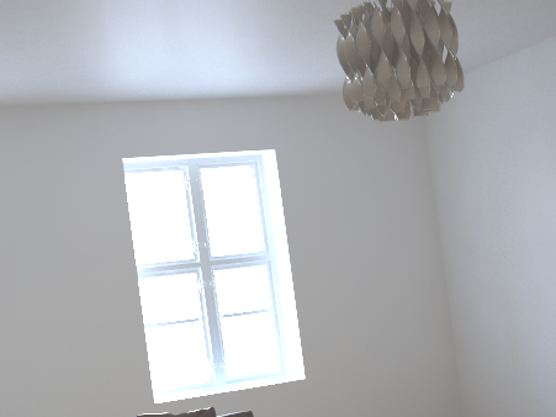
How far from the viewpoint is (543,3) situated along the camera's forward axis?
6.57 metres

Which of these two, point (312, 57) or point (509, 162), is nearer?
point (312, 57)

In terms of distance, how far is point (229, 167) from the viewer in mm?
8236

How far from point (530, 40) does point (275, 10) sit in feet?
7.70

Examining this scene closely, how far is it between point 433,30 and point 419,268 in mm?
5615

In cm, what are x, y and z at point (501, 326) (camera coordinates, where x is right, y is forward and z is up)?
(166, 815, -88)

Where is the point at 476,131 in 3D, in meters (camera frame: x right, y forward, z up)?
(1.47, 8.27, 0.56)

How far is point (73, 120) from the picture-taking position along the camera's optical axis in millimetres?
7473

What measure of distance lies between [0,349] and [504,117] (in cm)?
389

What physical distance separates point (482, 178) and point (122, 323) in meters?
2.89

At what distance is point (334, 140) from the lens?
842 cm

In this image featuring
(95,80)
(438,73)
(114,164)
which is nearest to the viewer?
(438,73)

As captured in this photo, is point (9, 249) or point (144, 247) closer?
point (9, 249)

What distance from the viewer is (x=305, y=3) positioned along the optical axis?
5.85 meters

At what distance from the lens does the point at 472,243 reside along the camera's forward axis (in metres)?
8.39

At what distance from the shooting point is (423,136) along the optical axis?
347 inches

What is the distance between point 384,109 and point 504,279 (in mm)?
5122

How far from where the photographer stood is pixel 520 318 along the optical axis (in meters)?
7.96

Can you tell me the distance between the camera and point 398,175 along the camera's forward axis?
865 cm

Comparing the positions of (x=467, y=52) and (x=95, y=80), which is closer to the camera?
(x=95, y=80)

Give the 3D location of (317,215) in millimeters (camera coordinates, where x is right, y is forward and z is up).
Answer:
(294, 8253, -54)

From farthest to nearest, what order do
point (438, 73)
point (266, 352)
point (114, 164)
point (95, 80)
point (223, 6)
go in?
point (266, 352) → point (114, 164) → point (95, 80) → point (223, 6) → point (438, 73)

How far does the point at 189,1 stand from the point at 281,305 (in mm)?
3260
